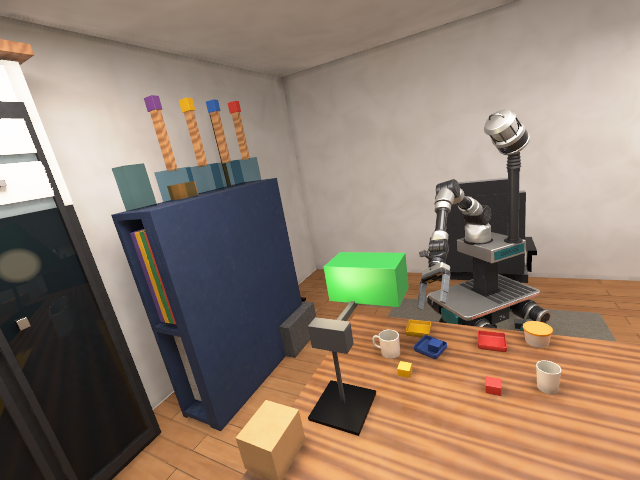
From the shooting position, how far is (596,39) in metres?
2.574

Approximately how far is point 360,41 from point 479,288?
8.646 ft

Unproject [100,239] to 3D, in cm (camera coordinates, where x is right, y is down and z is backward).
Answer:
(-147.7, -0.3, -207.8)

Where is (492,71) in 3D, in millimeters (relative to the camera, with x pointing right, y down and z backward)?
(1649, -1611, -2952)

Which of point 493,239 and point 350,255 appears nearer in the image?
point 350,255

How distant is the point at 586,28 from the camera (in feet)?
8.463

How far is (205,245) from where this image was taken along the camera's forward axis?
197.8 cm

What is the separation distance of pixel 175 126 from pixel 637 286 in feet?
14.427

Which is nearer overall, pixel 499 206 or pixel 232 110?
pixel 499 206

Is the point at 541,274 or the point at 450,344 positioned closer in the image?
the point at 450,344

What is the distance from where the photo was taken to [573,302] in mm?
2797

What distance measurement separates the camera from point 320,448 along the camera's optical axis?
102.4 centimetres

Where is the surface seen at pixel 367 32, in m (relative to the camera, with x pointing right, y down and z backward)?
(0.442, -1.930, -2.871)

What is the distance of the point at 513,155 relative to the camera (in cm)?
158.3

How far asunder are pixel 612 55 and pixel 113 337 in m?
4.291

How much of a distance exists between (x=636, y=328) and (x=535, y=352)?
73.78 inches

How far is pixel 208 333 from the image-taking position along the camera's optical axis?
1.989 meters

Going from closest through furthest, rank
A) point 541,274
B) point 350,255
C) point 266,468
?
point 266,468 → point 350,255 → point 541,274

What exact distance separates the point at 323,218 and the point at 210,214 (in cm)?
242.9

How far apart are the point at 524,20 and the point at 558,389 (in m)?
3.132

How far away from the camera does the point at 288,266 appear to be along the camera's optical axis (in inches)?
109.91

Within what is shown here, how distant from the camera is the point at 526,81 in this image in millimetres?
2862

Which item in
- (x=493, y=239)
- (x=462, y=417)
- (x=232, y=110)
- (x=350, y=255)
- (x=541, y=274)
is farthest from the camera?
(x=541, y=274)
